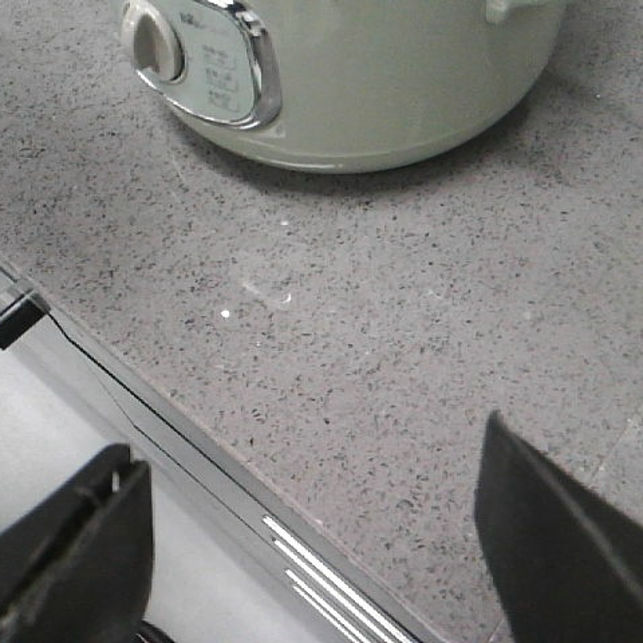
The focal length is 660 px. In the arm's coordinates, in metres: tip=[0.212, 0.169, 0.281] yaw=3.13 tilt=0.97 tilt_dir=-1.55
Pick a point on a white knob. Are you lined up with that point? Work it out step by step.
White knob: at (148, 36)
Going straight down, the gripper lands at: (340, 641)
Gap right in the image: about -0.073 m
Gap up in the image: about 0.230 m
Image right, in the arm's axes = (cos(yaw), sin(yaw)) = (cos(3.13), sin(3.13)) = (-1.000, 0.012)
Image up, in the arm's axes = (-sin(yaw), cos(yaw)) = (-0.012, -1.000)
Move = gap right * image right + gap up * image up = -0.073 * (-1.000, 0.012) + 0.230 * (-0.012, -1.000) = (0.070, -0.231) m
Goal = tip + move = (0.212, 0.169) + (0.070, -0.231) = (0.282, -0.062) m
Length of the move = sqrt(0.070^2 + (-0.231)^2) = 0.241 m
Lined up (within 0.02 m)? 0.241 >= 0.02, so no
